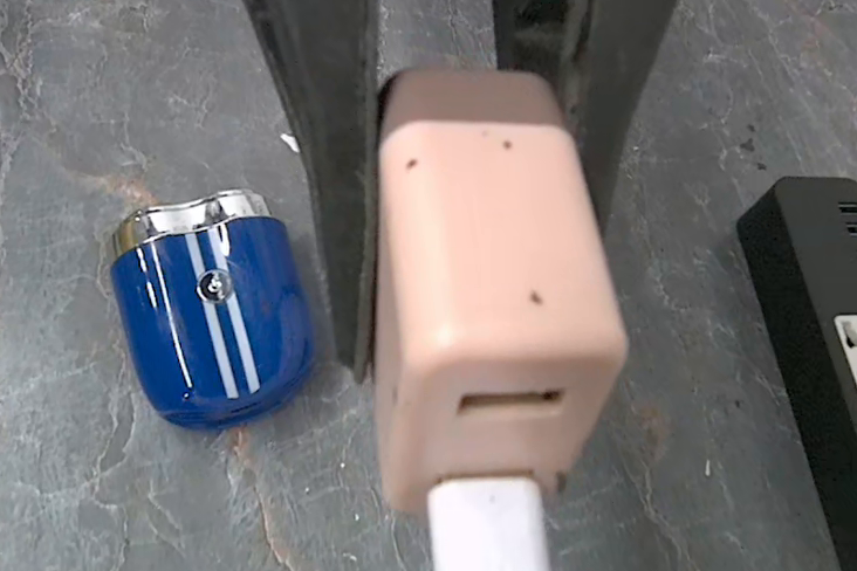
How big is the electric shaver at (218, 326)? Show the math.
Actual size ≈ 7.0 cm
Opposite edges: (182, 202), (246, 421)
Size in the image = √((246 − 182)² + (421 − 202)²) = 228 px
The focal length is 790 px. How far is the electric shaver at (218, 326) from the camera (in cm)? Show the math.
Distance = focal length × actual size ÷ size in the image = 790 × 7.0 ÷ 228 = 24.3 cm
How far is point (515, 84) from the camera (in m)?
0.107
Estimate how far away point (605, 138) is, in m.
0.111
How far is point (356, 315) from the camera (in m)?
0.110
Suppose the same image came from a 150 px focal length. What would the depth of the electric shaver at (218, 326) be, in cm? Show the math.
Distance = focal length × actual size ÷ size in the image = 150 × 7.0 ÷ 228 = 4.6 cm
